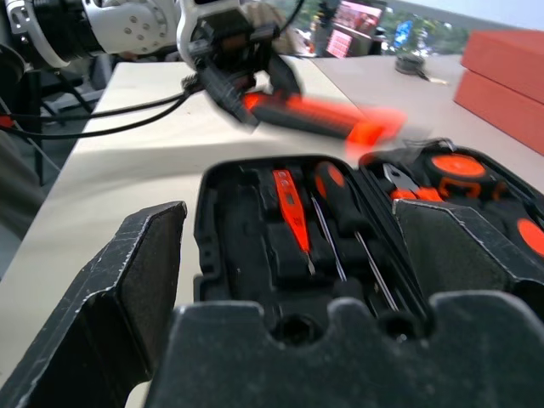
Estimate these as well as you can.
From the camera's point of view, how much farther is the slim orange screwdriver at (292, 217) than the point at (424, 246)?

17.9 centimeters

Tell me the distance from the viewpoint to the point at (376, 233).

25.3 centimeters

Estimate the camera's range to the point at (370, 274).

23.1 centimeters

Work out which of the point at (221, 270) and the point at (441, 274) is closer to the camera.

the point at (441, 274)

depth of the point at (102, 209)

30.3 centimeters

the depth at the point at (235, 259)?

24.1 centimeters

